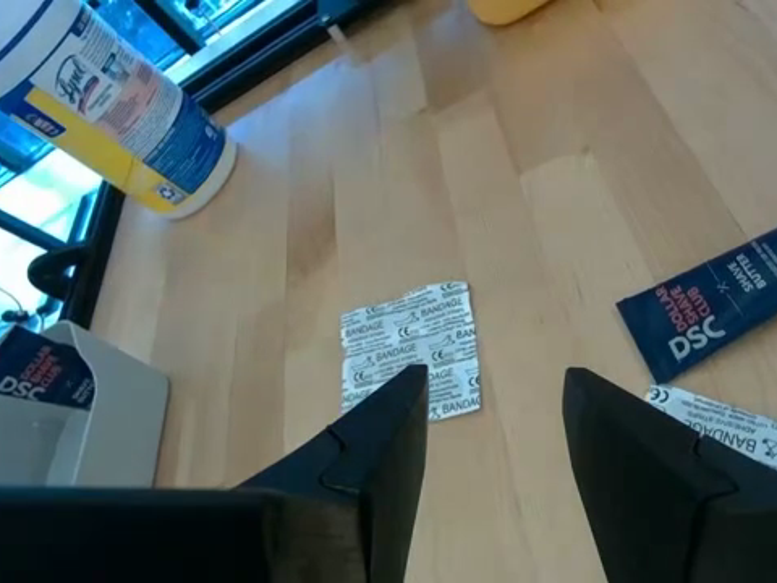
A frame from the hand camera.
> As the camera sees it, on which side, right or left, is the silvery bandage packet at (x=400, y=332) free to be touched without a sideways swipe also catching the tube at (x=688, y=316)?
left
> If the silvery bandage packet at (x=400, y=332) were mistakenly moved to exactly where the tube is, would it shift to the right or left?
right
